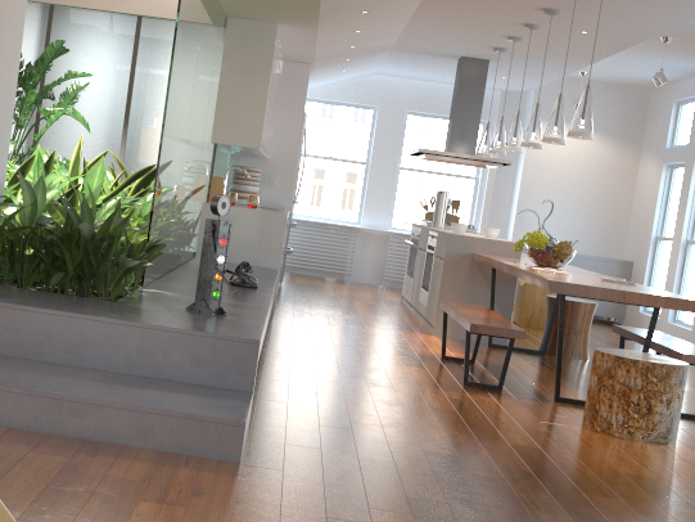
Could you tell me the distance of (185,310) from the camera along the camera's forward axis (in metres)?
5.29

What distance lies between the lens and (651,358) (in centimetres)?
599

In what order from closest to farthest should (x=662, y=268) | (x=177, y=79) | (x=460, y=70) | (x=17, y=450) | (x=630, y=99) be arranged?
(x=17, y=450), (x=177, y=79), (x=460, y=70), (x=662, y=268), (x=630, y=99)

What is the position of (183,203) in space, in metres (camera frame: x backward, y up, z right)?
(-7.50, 0.38, -1.09)

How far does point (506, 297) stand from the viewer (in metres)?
9.28

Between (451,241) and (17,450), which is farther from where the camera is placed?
(451,241)

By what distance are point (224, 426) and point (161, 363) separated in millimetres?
678

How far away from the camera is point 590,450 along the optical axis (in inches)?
212

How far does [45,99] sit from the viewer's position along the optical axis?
946cm

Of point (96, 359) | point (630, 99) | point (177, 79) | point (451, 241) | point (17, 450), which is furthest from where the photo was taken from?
point (630, 99)

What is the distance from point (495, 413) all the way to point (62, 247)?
7.86 ft

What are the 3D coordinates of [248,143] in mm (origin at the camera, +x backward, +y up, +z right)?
(-8896, 921, -776)

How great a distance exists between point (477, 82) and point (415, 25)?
5.76 feet

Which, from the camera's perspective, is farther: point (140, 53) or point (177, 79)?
point (140, 53)

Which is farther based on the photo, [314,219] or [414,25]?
[314,219]

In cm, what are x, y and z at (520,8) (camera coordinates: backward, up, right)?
(-844, 183, 124)

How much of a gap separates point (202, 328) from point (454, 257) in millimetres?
4742

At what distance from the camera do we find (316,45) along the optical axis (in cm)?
992

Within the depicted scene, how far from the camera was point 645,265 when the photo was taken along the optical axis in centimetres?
1283

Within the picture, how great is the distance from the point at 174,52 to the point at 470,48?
528 centimetres

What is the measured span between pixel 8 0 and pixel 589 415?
353cm

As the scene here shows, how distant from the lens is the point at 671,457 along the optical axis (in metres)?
5.53

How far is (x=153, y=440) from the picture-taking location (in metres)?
4.05
